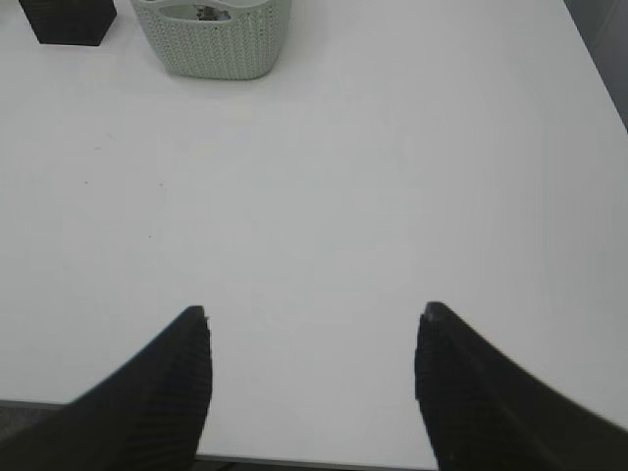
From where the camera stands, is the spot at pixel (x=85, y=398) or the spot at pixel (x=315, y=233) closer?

spot at pixel (x=85, y=398)

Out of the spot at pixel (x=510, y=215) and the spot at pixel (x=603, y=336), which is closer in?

spot at pixel (x=603, y=336)

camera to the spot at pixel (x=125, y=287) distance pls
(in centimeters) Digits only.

37.3

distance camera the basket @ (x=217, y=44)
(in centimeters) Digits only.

47.7

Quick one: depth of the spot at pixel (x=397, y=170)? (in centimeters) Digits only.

44.7

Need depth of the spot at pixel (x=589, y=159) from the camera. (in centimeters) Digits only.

45.6

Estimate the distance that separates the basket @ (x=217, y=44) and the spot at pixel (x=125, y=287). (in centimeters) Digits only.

25.2

